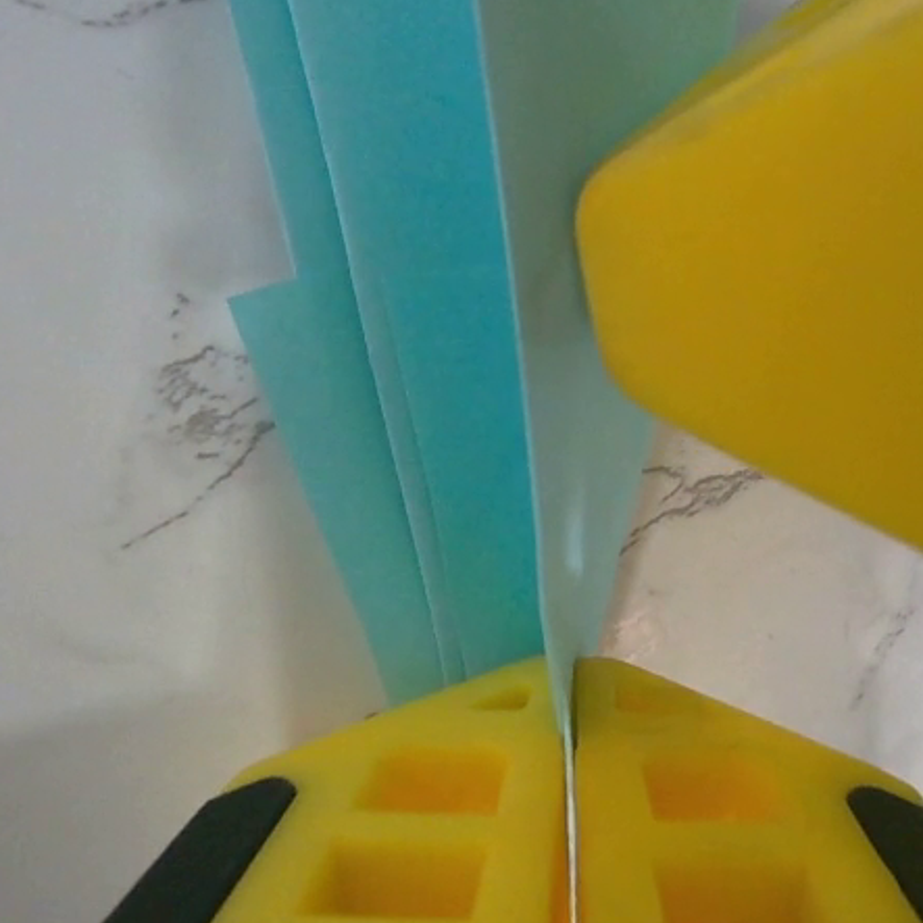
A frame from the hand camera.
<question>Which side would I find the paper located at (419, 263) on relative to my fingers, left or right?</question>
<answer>left</answer>
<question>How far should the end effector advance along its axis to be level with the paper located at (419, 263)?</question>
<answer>~10 millimetres</answer>
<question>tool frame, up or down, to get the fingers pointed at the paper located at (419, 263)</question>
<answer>up</answer>
